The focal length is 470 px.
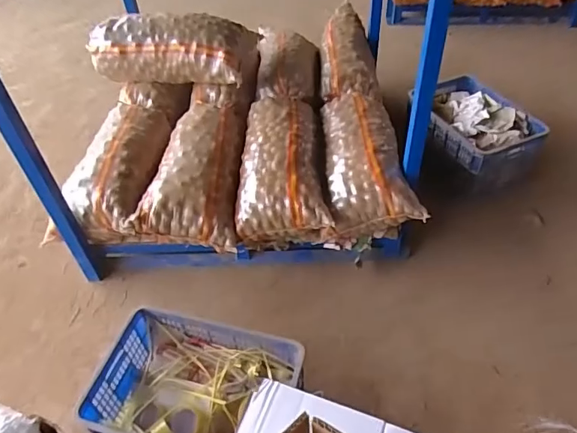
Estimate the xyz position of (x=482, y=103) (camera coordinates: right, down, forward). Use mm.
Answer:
(865, -501, 2078)

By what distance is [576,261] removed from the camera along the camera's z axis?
1.94 meters

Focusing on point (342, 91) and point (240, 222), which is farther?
point (342, 91)

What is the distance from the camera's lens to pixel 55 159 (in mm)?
2415

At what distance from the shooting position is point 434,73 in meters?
1.35

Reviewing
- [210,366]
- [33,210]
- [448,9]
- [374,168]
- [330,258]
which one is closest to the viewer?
[448,9]

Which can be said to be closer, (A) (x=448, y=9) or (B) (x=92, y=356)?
(A) (x=448, y=9)

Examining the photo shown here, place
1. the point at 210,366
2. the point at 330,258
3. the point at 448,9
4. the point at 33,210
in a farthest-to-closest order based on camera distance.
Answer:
the point at 33,210, the point at 330,258, the point at 210,366, the point at 448,9

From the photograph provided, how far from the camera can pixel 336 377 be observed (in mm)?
1511

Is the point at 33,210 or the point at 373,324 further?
the point at 33,210

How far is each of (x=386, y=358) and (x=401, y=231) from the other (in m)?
0.47

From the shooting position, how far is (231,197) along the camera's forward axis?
170.9 cm

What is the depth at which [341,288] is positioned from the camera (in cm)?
174.4

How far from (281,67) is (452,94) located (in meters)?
0.83

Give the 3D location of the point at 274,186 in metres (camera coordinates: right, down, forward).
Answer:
(-0.048, -0.103, 1.629)

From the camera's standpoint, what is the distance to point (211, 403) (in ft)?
4.32

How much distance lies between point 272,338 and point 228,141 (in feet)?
2.81

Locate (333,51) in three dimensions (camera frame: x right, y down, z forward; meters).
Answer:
(0.209, -0.774, 2.190)

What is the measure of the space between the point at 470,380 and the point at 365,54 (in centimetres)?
154.6

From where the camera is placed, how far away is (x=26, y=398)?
1535 mm

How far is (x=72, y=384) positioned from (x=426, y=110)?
1.48m

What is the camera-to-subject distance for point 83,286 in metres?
1.82

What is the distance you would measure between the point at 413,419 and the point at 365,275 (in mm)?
536
